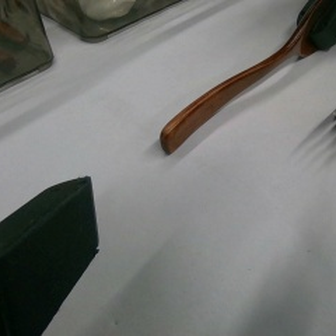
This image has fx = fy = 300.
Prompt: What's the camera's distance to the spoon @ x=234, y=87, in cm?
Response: about 17.8 centimeters

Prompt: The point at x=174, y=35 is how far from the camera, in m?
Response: about 0.223 meters

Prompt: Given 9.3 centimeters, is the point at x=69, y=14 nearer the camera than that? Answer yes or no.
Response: no

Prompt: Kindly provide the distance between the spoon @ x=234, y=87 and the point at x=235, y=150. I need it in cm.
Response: about 4.4 centimeters

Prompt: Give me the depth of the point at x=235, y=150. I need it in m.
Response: about 0.158 meters

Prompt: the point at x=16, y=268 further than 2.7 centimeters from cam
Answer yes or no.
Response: yes

